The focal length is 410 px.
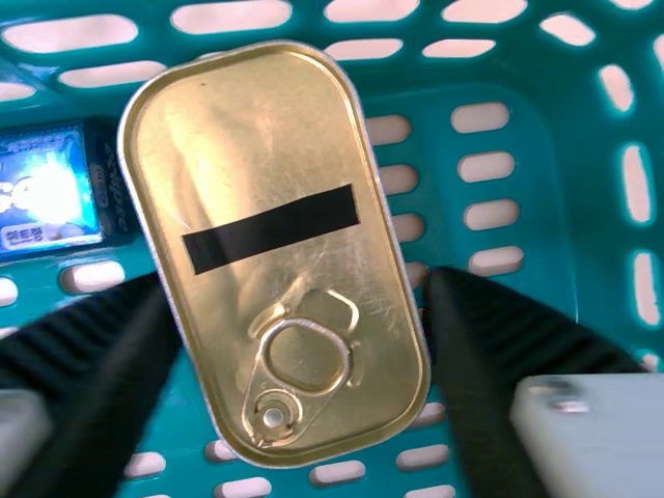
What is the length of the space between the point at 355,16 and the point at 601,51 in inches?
2.87

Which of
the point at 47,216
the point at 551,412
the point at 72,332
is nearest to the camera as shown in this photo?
the point at 551,412

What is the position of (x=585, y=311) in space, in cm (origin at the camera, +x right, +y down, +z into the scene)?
(9.6, 2.6, 15.1)

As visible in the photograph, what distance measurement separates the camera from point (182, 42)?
9.3cm

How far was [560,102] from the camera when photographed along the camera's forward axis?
137 millimetres

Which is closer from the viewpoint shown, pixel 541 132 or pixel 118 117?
pixel 118 117

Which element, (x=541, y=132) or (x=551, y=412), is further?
(x=541, y=132)

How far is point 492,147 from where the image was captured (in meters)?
0.149

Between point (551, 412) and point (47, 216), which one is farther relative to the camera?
point (47, 216)

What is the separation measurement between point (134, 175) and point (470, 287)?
0.295 ft

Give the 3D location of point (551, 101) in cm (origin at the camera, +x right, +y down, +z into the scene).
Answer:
(7.6, -4.9, 14.0)

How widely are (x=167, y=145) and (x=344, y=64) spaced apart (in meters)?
0.057

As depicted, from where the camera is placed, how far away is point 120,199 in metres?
0.134

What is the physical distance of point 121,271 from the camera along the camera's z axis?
0.470 feet

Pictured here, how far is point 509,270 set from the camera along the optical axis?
15.4 cm

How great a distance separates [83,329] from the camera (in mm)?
91

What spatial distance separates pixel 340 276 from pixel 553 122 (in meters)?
0.103

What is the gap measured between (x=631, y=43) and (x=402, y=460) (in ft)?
0.518

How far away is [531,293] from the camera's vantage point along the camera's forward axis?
15.6 centimetres

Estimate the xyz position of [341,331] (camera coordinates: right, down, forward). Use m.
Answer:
(0.002, 0.022, 0.102)

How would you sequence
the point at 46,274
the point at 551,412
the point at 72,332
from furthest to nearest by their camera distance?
the point at 46,274 > the point at 72,332 > the point at 551,412

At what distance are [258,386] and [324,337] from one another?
20 millimetres

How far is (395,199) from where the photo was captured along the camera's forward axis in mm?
149
